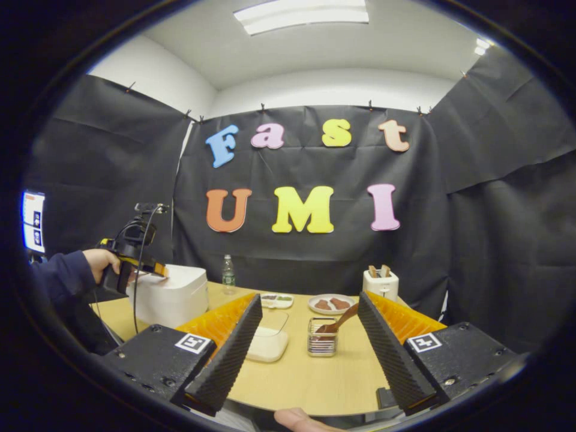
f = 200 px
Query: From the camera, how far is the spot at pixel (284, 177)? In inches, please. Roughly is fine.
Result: 46 in
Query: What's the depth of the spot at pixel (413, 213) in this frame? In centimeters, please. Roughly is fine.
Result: 95 cm
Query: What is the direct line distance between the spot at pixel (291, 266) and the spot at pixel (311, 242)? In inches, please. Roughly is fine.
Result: 8 in
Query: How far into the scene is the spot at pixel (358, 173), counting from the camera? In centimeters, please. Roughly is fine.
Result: 107 cm
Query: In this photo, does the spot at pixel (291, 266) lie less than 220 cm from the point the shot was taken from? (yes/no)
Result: Yes
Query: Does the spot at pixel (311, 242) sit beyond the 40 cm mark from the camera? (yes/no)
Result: Yes
